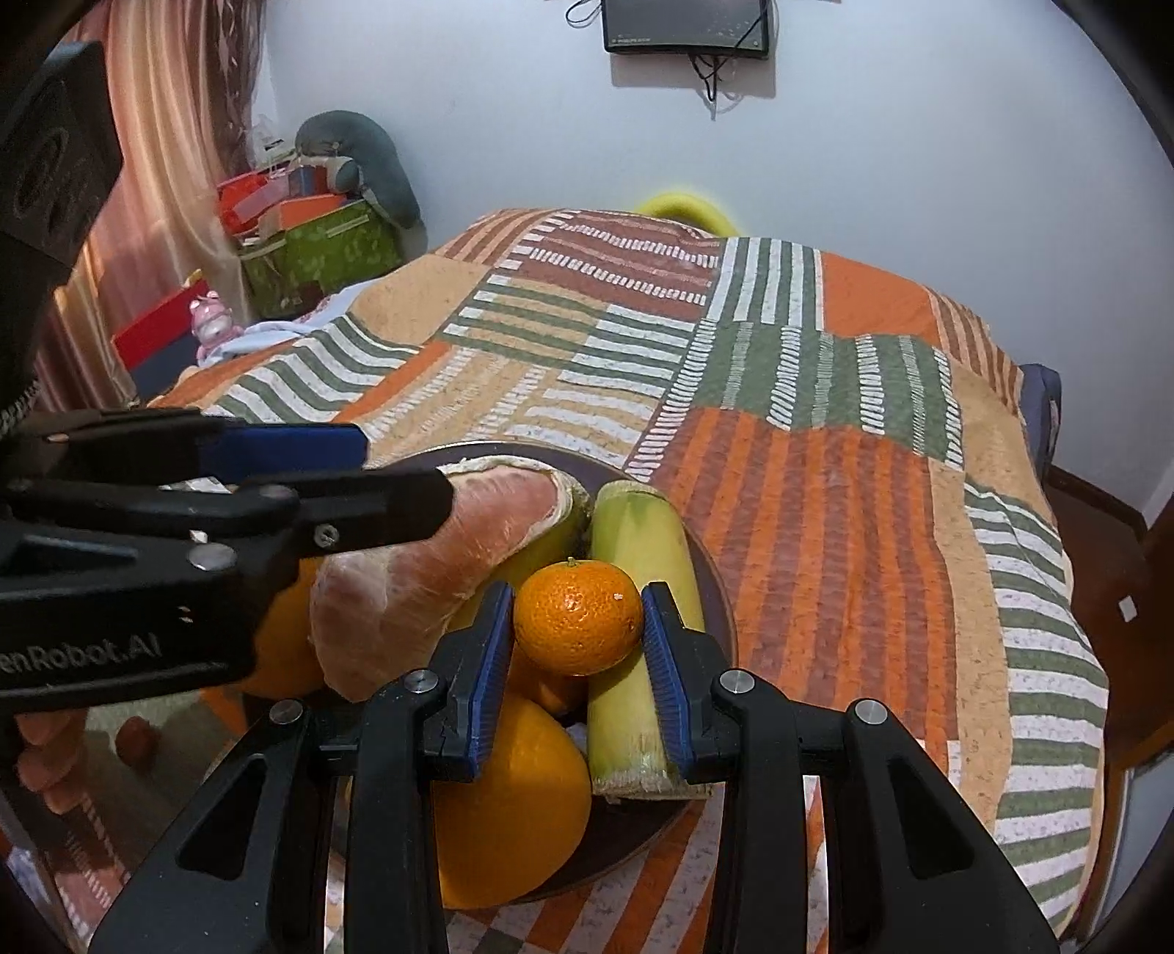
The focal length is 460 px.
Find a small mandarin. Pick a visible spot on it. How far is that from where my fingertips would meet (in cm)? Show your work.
Where the fingertips would meet: at (577, 611), depth ~ 12.9 cm
Small mandarin: at (577, 614), depth ~ 10.2 cm
Forward = object depth - fingertip depth = 10.2 - 12.9 = -2.7 cm
Right of the fingertips ~ 0.0 cm
Down from the fingertips ~ -0.7 cm
Distance = sqrt(forward**2 + right**2 + down**2) = sqrt((-2.7)**2 + 0.0**2 + (-0.7)**2) = 2.8 cm
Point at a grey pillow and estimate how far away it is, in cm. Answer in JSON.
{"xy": [328, 133], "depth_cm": 99.4}
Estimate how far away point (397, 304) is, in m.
0.378
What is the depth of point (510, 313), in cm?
36.7
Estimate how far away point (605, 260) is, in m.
0.407
